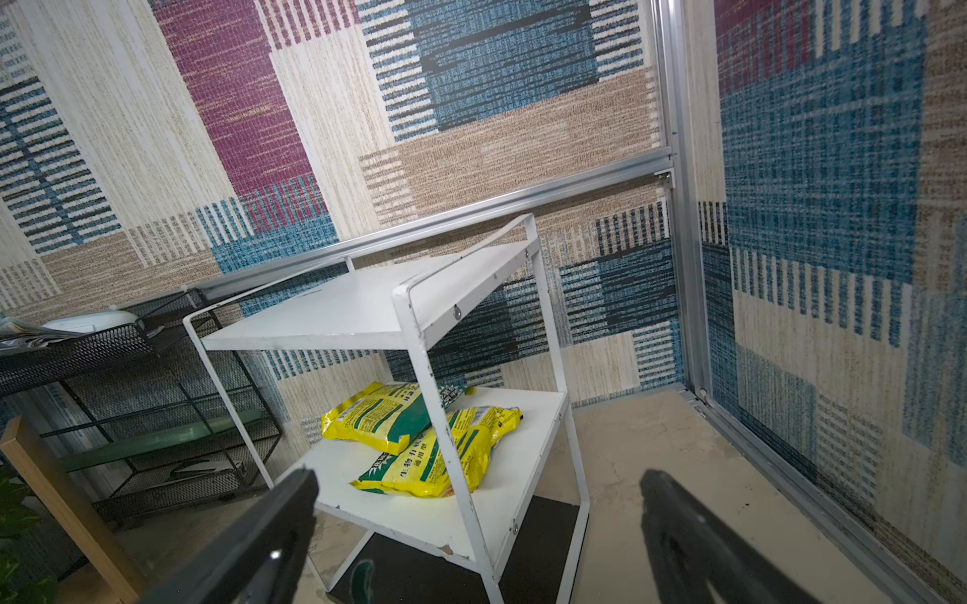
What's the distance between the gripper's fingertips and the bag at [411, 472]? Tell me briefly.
Estimated at 25.8 cm.
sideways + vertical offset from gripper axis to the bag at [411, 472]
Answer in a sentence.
Move the gripper 6.5 cm left and 19.4 cm down.
